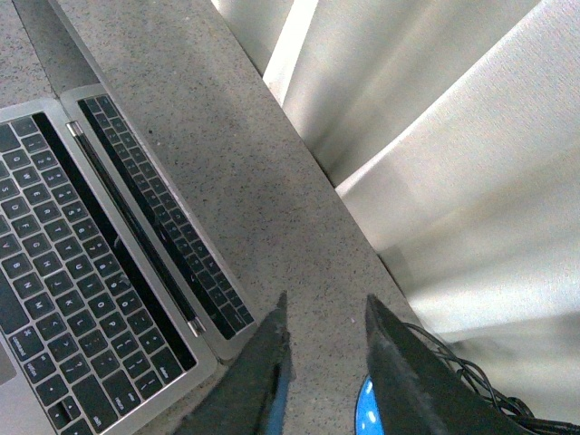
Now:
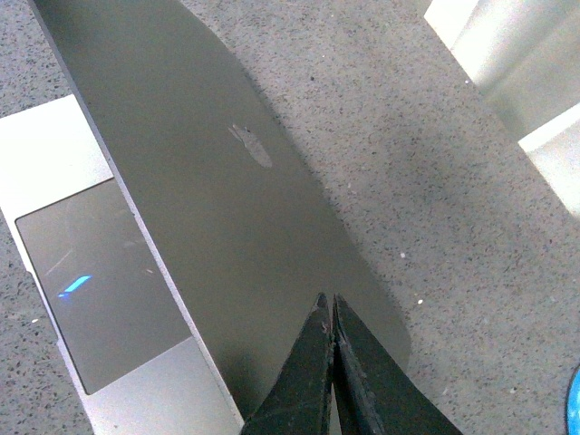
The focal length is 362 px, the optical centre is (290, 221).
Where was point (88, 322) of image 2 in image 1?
out of view
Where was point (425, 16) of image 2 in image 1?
[263, 78]
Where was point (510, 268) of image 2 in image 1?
[319, 297]
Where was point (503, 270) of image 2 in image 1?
[313, 299]
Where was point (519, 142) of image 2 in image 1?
[336, 188]
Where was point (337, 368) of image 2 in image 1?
on the gripper
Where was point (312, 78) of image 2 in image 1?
[150, 131]
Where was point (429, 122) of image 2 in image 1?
[257, 172]
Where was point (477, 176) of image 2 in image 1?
[296, 218]
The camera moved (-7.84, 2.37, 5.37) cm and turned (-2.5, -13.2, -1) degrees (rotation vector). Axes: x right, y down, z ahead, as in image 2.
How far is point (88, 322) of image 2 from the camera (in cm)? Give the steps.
Match in image 1: out of view, so can't triangulate
Depth ~ 24.5 cm
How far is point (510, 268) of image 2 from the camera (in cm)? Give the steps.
Match in image 1: (319, 297)
Lens distortion: small
Without the rotation = (319, 297) rotated by (2.5, 13.2, 1) degrees = (404, 285)
Disparity in x = 404 - 510 = -106 px
Pixels from centre = 404 - 290 = 114 px
Depth = (focal length * move right - pixels from centre * move ahead) / disparity = (362 * (-7.84) - 114 * 5.37) / (-106) = (-2838.08 - 612.18) / (-106) = -3450.26 / (-106) = 32.5 cm
